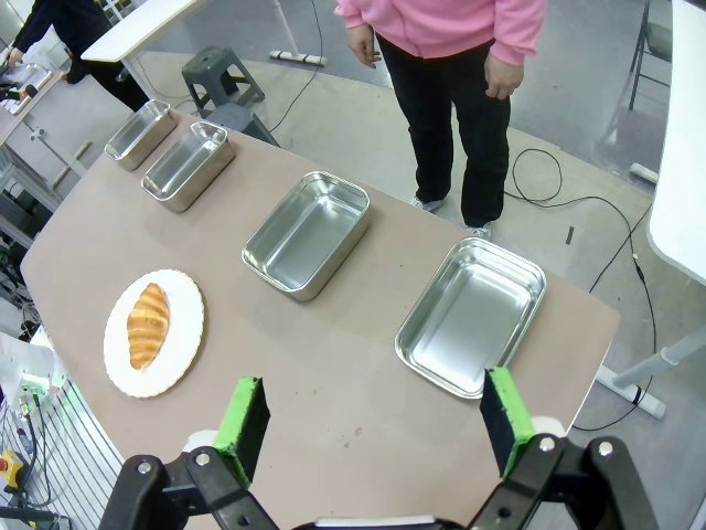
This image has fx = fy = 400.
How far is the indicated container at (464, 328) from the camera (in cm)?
50.3
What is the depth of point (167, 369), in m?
0.562
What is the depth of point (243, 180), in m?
0.718
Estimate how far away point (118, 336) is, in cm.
61.6
